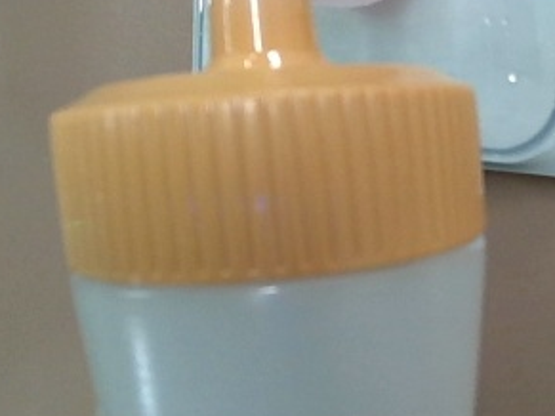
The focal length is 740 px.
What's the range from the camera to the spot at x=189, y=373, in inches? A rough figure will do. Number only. 3
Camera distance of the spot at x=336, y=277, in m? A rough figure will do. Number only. 0.08
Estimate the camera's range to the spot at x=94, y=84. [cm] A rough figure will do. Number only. 37
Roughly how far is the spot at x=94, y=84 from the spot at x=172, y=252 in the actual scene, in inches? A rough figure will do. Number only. 12
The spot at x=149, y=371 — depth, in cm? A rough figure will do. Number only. 9
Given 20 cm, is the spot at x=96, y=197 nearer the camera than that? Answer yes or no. yes
